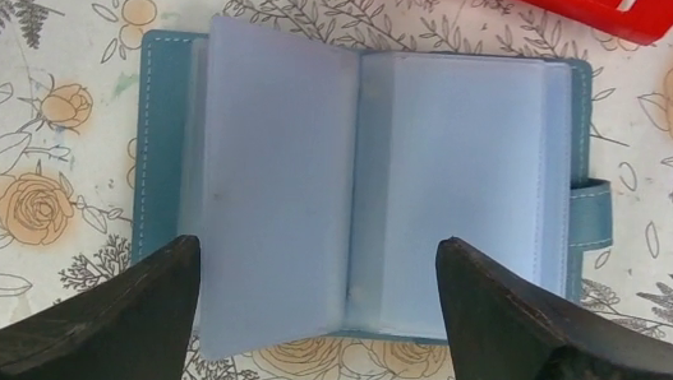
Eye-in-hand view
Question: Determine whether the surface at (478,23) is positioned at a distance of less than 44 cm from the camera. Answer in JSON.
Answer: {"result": true}

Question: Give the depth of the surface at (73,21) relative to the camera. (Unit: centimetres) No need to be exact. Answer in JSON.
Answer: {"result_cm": 20}

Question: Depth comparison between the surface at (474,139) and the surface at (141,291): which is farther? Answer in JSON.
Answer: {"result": "surface at (474,139)"}

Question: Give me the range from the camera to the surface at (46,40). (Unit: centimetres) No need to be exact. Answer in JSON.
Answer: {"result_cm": 20}

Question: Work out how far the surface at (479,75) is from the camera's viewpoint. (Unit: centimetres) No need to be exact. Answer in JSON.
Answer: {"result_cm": 18}

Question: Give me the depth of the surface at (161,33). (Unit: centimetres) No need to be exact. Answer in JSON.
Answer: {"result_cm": 19}

